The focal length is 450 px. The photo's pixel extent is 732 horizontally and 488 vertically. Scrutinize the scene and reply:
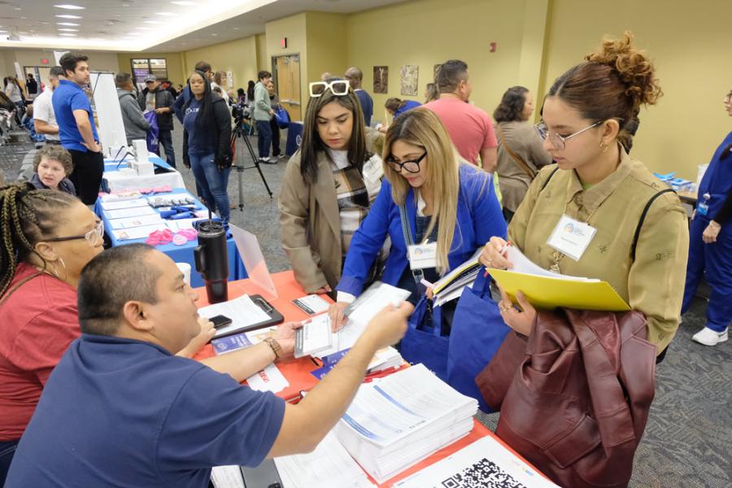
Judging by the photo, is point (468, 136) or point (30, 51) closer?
point (468, 136)

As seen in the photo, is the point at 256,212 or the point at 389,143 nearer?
the point at 389,143

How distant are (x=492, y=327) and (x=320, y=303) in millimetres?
709

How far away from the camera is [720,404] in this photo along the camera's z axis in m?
2.29

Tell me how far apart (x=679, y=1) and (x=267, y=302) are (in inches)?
186

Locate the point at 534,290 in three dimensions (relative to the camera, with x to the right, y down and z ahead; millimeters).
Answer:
(396, 110, 1047)

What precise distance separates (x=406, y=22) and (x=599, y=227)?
7.71 meters

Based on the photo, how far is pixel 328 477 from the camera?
936 millimetres

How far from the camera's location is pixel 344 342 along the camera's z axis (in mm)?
1383

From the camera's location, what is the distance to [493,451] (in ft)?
3.27

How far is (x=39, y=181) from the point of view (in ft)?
9.68

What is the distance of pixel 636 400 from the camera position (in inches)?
36.2

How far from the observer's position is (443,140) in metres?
1.54

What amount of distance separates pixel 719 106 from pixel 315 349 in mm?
4482

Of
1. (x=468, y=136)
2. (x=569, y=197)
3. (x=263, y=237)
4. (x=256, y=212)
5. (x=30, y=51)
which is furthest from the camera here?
(x=30, y=51)

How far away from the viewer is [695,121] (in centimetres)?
415

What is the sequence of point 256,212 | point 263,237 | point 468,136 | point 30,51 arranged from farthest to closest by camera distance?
point 30,51 > point 256,212 > point 263,237 > point 468,136

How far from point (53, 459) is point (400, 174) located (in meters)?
1.24

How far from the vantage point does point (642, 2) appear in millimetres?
4375

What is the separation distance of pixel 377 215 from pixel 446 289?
1.29 ft

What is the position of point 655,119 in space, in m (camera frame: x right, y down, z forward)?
(2.92, -1.25, 4.49)

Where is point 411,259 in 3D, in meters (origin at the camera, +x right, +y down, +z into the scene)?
(0.16, 0.05, 1.60)
